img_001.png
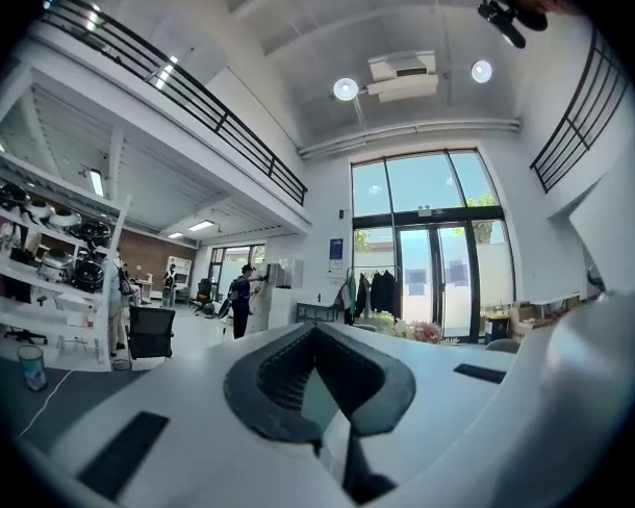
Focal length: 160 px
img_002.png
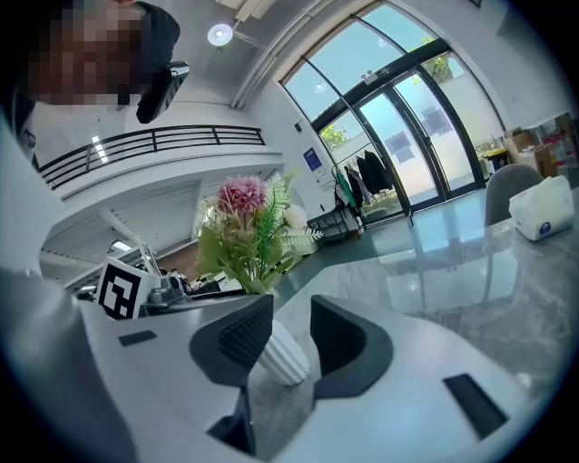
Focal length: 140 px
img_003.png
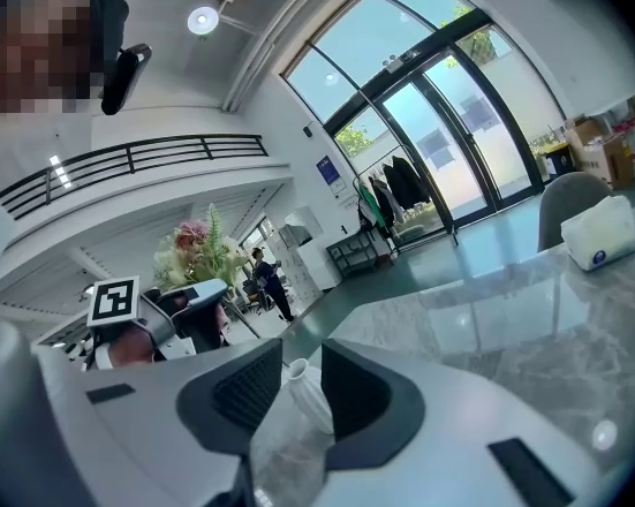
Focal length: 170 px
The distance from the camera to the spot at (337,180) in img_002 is 2.58m.
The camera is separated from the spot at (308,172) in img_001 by 4.29m.
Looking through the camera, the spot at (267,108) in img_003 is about 3.01m away.
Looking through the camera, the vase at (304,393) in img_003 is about 0.18m away.
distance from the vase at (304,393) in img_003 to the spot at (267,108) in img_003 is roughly 4.47m
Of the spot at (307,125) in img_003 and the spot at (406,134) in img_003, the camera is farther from the spot at (307,125) in img_003.
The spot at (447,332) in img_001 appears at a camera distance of 2.38m.
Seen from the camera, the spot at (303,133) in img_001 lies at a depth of 3.78m.
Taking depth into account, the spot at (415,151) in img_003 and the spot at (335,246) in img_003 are 2.06m apart.
